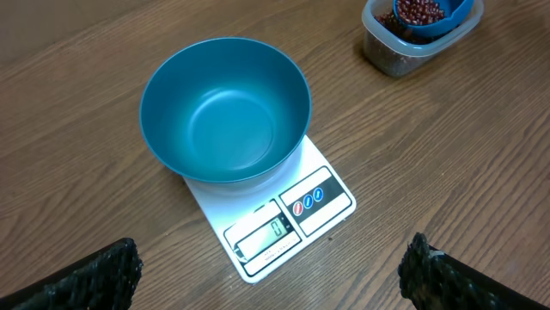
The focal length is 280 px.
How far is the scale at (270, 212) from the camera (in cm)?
31.8
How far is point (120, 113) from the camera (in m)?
0.39
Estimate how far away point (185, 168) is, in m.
0.29
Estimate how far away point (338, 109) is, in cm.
39.2
